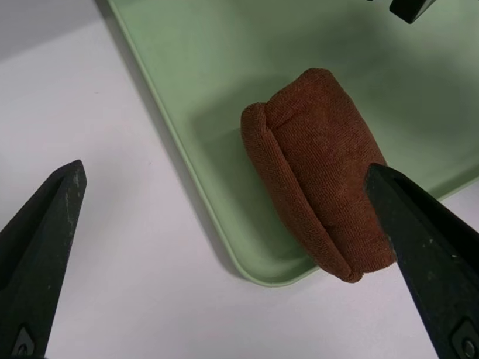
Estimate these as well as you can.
1. Please tell me the depth of the brown towel near (320, 168) as seen from the camera. Answer in mm.
217 mm, roughly.
2. How wide does the hand have to open to take the brown towel near (320, 168)? Answer in mm.
It's about 73 mm across.
3. Figure out the length of the brown towel near (320, 168). Answer in mm.
My estimate is 120 mm.
